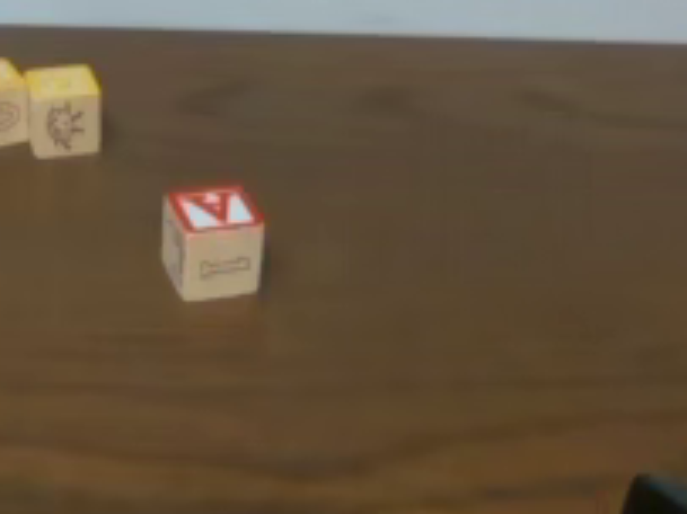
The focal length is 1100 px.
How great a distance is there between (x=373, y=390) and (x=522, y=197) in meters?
0.147

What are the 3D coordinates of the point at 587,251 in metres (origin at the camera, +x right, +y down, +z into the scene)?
(0.089, -0.003, 0.459)

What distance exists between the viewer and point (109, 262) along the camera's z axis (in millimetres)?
412

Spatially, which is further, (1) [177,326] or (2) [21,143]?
(2) [21,143]

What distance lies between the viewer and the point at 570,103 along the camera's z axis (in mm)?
564

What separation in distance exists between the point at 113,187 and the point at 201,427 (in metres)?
0.144

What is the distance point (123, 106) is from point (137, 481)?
239 millimetres

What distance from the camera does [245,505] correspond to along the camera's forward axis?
325 mm

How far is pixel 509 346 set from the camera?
404mm

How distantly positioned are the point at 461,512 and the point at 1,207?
214 mm

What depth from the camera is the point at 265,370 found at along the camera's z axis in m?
0.376

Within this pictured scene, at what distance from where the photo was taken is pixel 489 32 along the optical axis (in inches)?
24.05

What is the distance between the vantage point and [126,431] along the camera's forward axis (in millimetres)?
341

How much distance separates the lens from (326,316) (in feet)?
1.321

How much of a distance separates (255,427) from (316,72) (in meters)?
0.257

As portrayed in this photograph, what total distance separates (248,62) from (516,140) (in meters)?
0.137

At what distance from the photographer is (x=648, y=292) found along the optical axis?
440 mm

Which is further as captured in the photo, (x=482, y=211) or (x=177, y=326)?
(x=482, y=211)

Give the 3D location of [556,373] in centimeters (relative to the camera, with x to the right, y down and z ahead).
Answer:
(6.6, 3.8, 39.6)

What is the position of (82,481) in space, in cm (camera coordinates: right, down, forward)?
(-7.6, 6.7, 32.2)
